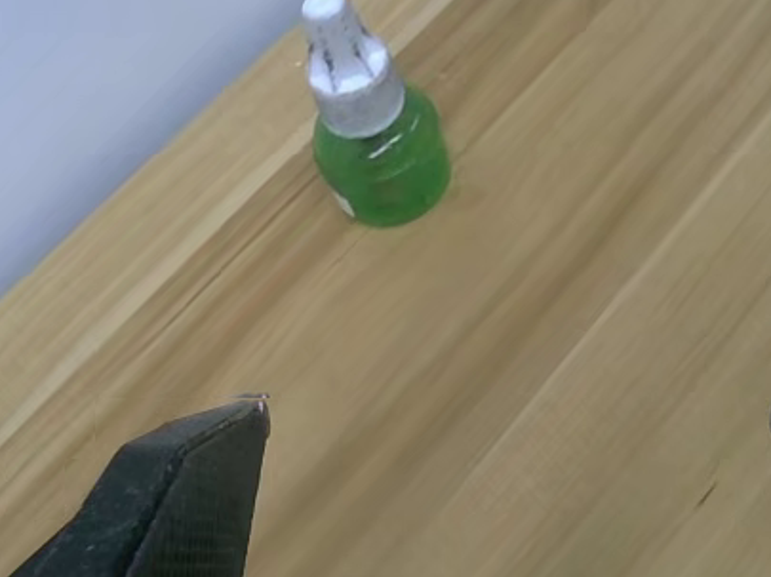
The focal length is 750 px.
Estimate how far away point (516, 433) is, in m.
0.227
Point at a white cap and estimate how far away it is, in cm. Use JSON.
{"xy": [356, 86], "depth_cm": 21.7}
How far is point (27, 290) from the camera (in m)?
0.285
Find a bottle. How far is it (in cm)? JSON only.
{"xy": [377, 138], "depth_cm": 23.5}
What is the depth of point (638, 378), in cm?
22.7
